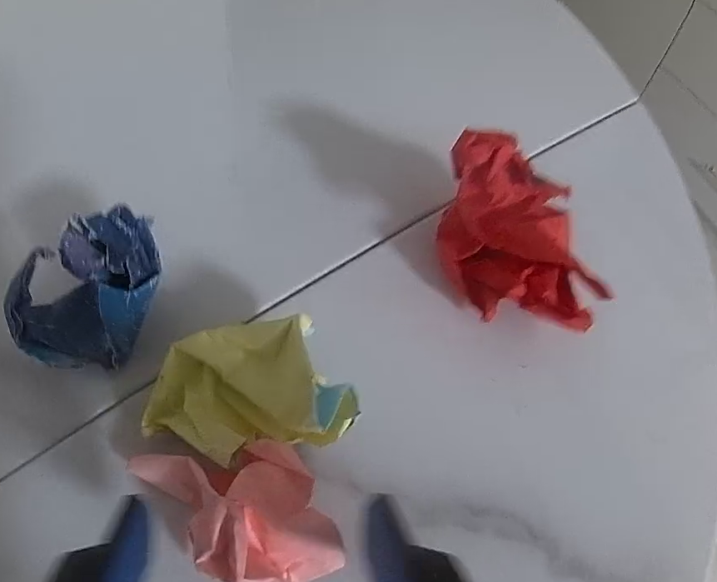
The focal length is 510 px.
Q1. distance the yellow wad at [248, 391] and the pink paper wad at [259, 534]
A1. A straight line from the yellow wad at [248, 391] to the pink paper wad at [259, 534] would be 0.036 m long.

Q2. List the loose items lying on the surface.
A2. Blue, yellow, pink and red crumpled paper wads

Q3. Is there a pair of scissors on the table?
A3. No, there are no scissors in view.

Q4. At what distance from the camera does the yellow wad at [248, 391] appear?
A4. The yellow wad at [248, 391] sits 0.125 m from the camera.

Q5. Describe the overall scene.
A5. Several crumpled pieces of colored paper lie on a white tabletop with a curved edge and a dark seam running across it. Two of them are touching near the blurred gripper tips at the bottom, while the others sit apart. Soft shadows fall on the table.

